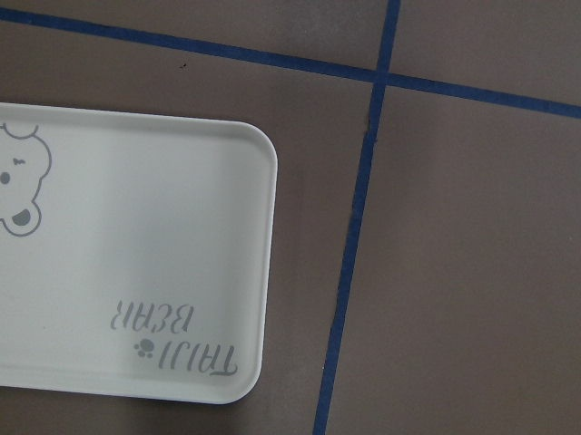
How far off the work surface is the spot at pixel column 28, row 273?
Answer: 0 millimeters
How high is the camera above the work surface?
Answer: 340 millimeters
